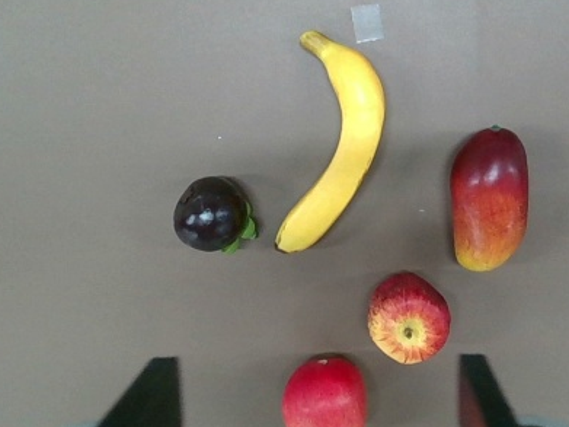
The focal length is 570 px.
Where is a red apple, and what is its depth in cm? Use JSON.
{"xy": [325, 404], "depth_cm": 46.9}
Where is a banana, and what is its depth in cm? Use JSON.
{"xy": [357, 83], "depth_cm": 45.2}
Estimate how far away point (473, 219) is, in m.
0.451
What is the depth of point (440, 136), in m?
0.488
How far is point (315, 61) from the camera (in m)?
0.481
